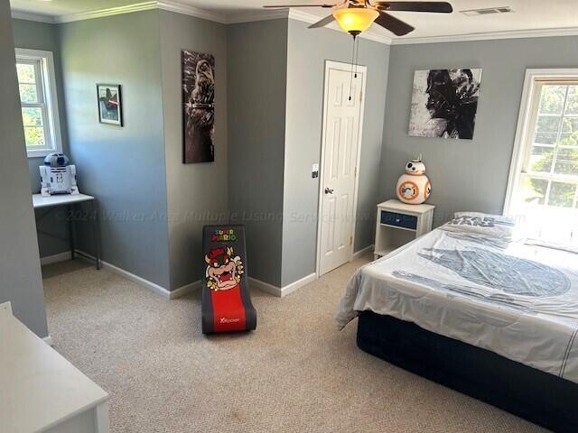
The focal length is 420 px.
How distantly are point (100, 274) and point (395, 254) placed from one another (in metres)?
2.97

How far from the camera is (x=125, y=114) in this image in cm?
378

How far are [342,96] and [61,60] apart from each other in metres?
2.89

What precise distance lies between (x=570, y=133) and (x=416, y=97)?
1.51 meters

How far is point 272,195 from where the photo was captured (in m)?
3.81

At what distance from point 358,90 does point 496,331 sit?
9.19ft

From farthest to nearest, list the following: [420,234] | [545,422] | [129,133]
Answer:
[420,234], [129,133], [545,422]

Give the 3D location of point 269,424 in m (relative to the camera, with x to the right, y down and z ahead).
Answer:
(-0.11, 1.18, 2.38)

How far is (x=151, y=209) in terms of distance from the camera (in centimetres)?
380

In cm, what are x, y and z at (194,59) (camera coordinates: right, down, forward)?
(-80, -134, 357)

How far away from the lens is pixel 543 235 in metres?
3.95

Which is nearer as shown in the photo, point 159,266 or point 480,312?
point 480,312

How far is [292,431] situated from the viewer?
2.33 m

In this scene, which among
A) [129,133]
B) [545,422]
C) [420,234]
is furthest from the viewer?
[420,234]

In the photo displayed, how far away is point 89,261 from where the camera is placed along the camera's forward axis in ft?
15.2

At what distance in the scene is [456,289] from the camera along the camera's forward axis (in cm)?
276

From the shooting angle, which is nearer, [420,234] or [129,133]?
[129,133]

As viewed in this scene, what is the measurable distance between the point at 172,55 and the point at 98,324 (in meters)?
2.26

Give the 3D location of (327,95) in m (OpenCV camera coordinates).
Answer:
(0.36, -1.14, 3.94)

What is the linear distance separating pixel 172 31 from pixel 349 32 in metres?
1.72

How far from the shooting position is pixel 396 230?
5.01 metres

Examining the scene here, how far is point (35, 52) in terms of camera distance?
4.17 meters

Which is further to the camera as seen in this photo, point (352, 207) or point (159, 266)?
point (352, 207)
